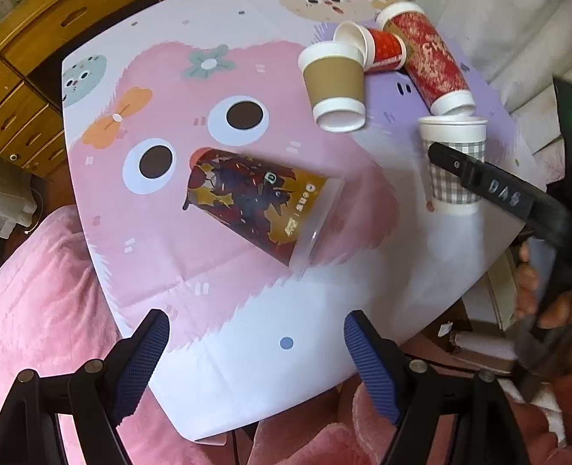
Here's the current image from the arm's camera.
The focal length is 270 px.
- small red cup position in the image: x=380, y=47
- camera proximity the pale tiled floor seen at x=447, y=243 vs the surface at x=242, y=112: Not in this picture.
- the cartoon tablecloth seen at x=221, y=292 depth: 24.9 centimetres.
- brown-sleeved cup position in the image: x=335, y=88
